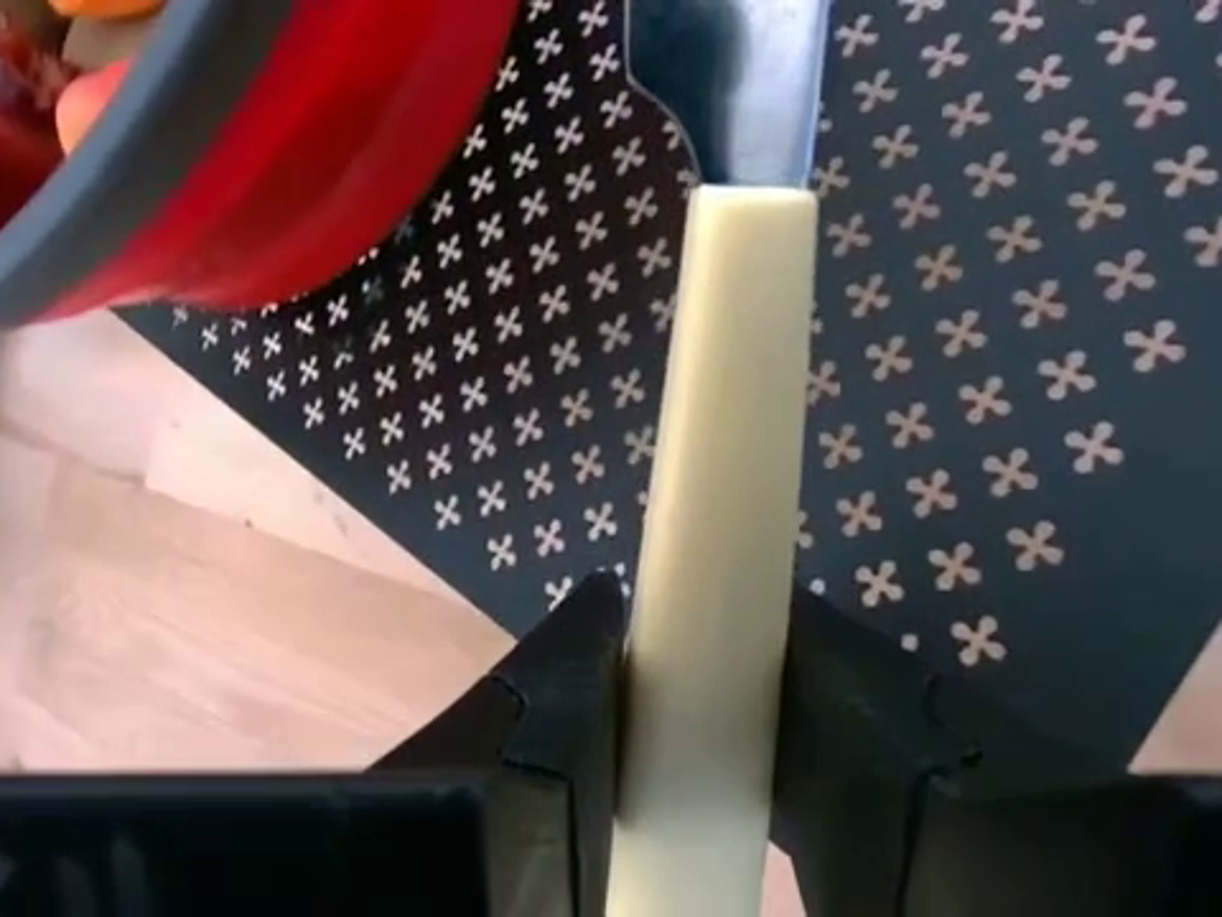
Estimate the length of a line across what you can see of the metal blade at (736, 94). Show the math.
Real size ≈ 2.0 cm
Endpoints: (655, 94), (818, 94)
Apparent size = 818 − 655 = 163 px
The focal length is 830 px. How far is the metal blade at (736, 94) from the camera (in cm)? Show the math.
Depth = focal length × real size / apparent size = 830 × 2.0 / 163 = 10.2 cm
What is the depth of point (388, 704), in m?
0.348
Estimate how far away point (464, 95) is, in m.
0.161
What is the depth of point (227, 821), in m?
0.035
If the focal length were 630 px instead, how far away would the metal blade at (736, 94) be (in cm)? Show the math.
Depth = focal length × real size / apparent size = 630 × 2.0 / 163 = 7.7 cm
